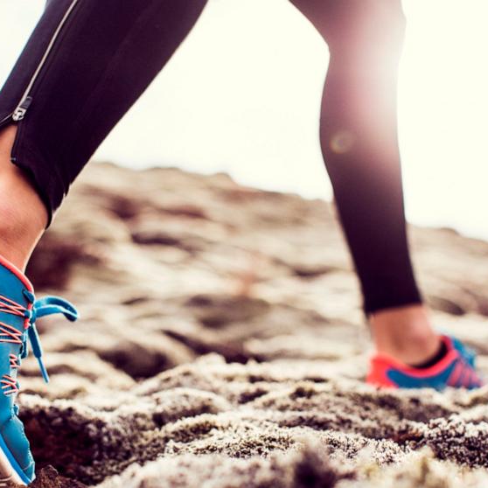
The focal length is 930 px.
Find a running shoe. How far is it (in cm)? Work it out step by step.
Pixel: (430, 375)
Endpoints: (367, 375), (474, 366)
Apparent span = sqrt((474 - 367)**2 + (375 - 366)**2) = 107 px
Physical span ~ 15.0 cm
Depth = focal length * physical span / apparent span = 930 * 15.0 / 107 = 130.4 cm
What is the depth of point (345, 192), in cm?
127.5
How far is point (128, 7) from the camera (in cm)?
87.3
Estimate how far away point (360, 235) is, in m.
1.29
